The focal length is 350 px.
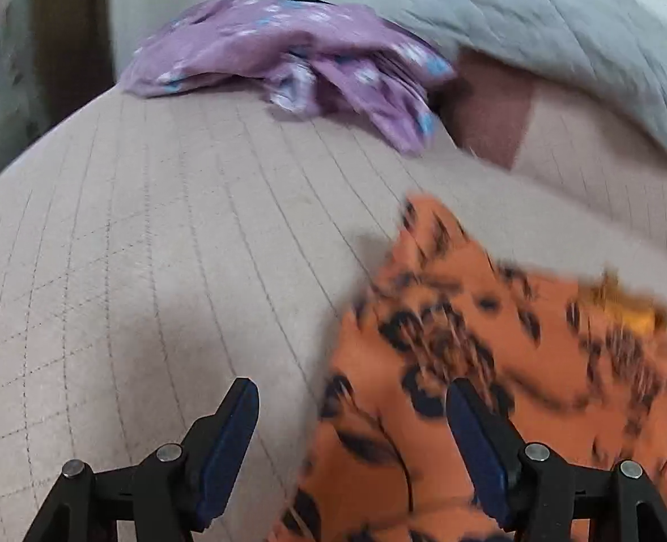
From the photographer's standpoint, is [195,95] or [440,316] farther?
[195,95]

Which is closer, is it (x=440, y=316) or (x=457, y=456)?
(x=457, y=456)

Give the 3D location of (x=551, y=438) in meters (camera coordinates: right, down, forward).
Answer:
(0.111, 0.085, 0.137)

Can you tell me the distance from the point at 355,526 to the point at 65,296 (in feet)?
0.737

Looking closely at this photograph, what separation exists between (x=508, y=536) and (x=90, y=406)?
219mm

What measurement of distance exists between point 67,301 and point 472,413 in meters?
0.241

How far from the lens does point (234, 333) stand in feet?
0.624

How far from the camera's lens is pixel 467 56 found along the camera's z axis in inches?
14.88

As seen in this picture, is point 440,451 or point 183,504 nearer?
point 183,504

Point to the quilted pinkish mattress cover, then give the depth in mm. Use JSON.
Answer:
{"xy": [125, 244], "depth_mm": 221}

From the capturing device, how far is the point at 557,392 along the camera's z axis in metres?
0.159

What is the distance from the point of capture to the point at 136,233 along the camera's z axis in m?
0.230

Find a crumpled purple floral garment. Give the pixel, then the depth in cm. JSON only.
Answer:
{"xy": [289, 58], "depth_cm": 33.0}

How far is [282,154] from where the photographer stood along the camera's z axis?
312mm

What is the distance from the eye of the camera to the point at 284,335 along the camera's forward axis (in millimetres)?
194

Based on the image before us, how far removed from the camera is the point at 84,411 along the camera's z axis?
0.142 meters

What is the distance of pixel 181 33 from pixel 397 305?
0.555 meters

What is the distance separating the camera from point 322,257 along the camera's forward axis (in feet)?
0.774

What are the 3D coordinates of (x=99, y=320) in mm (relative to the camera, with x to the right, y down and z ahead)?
(-147, 29, 180)
